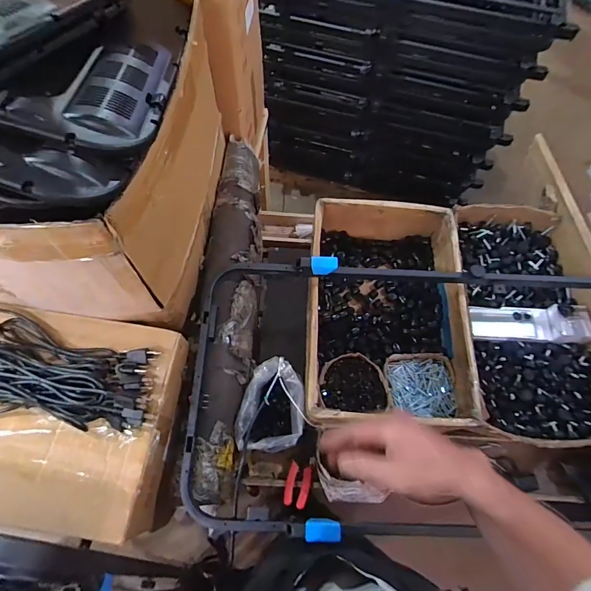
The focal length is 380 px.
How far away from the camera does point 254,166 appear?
98.3cm

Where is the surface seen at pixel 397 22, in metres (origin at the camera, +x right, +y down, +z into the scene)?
(0.327, -0.871, 1.209)

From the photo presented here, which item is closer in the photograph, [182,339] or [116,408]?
[116,408]

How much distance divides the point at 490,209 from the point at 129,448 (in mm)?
1069

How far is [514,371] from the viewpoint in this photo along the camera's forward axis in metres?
0.893

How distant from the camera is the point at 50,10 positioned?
479 mm

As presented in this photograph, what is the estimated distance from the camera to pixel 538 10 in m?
1.408

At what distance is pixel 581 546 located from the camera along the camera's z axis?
0.407m

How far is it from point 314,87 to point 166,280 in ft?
4.170

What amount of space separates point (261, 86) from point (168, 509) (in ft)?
3.801

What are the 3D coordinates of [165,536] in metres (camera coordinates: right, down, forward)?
(-0.458, 0.849, 1.331)

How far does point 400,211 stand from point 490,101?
0.778m

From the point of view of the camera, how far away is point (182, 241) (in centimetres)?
71.8

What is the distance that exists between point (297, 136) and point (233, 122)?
89.9cm

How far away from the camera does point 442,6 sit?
53.45 inches

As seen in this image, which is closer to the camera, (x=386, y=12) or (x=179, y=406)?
(x=179, y=406)

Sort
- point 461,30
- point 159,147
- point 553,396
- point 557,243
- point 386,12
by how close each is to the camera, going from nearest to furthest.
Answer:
point 159,147 < point 553,396 < point 557,243 < point 386,12 < point 461,30

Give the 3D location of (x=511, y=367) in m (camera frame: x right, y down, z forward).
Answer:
(0.513, 0.172, 0.898)

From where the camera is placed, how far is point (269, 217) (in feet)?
3.847

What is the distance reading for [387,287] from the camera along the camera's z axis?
1040 millimetres

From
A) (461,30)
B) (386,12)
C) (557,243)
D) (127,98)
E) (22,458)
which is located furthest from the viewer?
(461,30)

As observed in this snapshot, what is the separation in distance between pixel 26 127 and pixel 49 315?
40.7 cm
